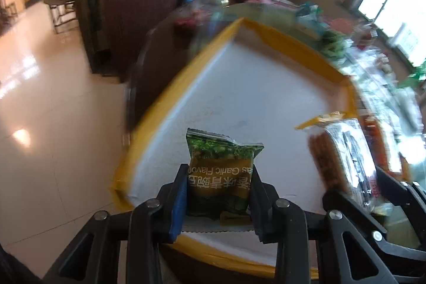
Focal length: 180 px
For my lab report, what is the width of the small green garlic-flavour snack packet seen at (x=221, y=173)? Report lengths in millimeters. Just the number.

35

